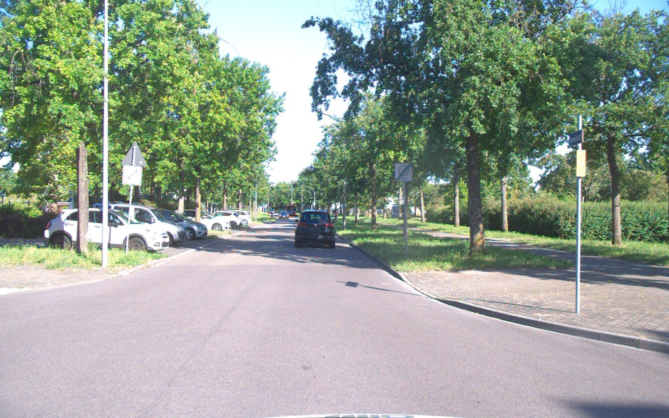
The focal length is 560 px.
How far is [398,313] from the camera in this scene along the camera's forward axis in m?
9.15

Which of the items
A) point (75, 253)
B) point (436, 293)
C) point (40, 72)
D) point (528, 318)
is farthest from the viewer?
point (75, 253)

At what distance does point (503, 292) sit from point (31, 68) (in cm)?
1297

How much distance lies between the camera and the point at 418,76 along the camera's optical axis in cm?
1883

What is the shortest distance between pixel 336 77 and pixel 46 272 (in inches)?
410

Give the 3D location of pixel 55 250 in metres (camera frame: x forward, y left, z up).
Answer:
(17.71, 8.94, -1.36)

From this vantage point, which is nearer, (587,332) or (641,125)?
(587,332)

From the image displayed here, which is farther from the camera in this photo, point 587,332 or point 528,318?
point 528,318

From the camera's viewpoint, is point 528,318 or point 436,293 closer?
point 528,318

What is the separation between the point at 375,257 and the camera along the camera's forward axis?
1980 centimetres

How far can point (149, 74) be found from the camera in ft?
59.8

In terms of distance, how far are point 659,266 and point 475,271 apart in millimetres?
5080

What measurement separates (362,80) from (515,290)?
32.4 feet

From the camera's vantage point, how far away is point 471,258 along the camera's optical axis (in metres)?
15.9

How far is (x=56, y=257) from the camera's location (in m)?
16.6

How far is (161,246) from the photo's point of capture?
20.0m

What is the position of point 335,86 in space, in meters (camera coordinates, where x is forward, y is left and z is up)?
(19.16, 0.14, 3.85)

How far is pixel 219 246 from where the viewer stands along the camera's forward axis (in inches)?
1054

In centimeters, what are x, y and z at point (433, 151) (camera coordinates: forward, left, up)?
(1614, -269, 149)

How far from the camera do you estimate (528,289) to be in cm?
1159

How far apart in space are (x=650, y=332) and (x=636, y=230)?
2802 centimetres

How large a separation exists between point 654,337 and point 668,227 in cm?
2903

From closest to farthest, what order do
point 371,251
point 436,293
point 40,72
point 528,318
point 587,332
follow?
point 587,332 → point 528,318 → point 436,293 → point 40,72 → point 371,251
